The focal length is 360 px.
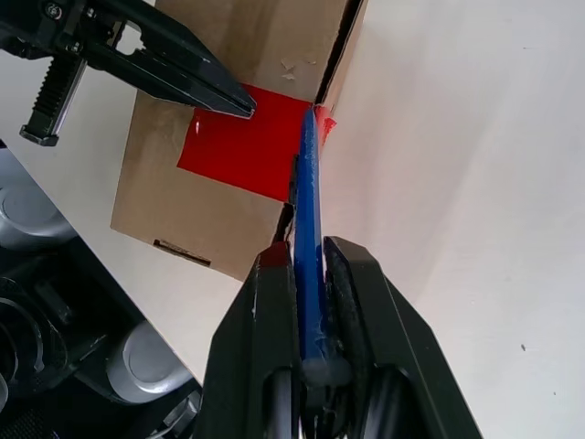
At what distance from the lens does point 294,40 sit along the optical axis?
0.530 feet

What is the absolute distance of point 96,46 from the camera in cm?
14.2

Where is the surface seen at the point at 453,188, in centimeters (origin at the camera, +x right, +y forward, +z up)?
(10.8, 23.1, 1.8)

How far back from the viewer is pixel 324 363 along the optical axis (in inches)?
2.51

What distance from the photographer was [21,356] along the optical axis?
1.058ft

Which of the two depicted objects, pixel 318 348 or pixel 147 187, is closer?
pixel 318 348

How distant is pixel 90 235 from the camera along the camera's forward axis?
10.86 inches

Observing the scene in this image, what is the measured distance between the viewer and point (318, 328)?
6.9cm

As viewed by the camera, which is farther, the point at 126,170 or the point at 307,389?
the point at 126,170

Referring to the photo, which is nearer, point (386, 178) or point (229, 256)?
point (229, 256)

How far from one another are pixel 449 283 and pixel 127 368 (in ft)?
1.01

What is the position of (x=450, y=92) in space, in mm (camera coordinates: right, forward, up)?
(102, 222, 76)

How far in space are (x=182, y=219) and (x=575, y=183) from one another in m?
0.23

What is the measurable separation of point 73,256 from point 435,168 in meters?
0.39

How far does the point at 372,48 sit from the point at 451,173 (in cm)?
9.3

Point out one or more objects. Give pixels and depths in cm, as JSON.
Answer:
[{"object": "blue cutter", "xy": [309, 229], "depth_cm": 9.0}]

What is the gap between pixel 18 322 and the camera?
327 mm

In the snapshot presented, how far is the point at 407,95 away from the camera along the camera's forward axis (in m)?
0.23
